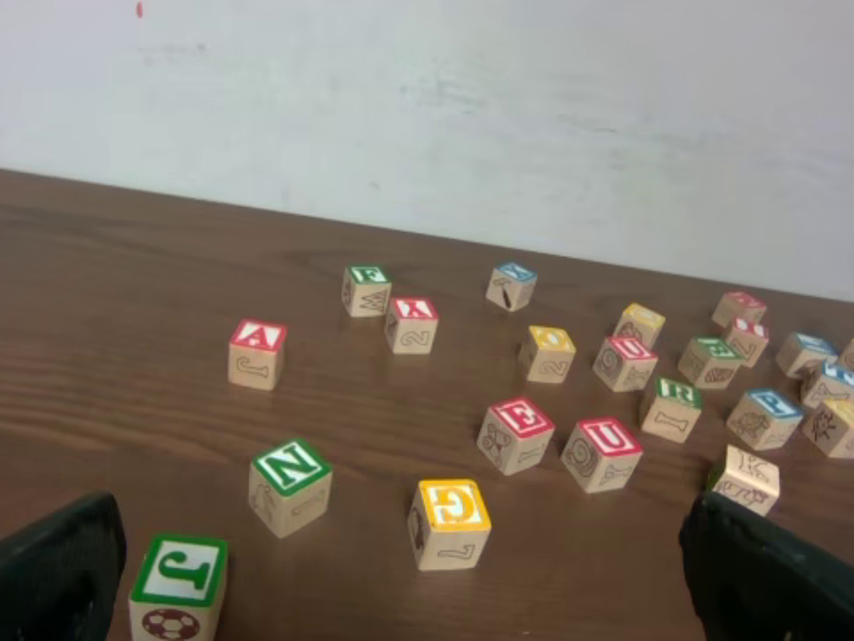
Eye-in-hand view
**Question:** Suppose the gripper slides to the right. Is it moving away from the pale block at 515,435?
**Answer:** no

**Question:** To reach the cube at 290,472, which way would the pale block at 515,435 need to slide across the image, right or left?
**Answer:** left

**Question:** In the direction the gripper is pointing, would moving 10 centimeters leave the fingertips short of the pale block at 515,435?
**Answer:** yes

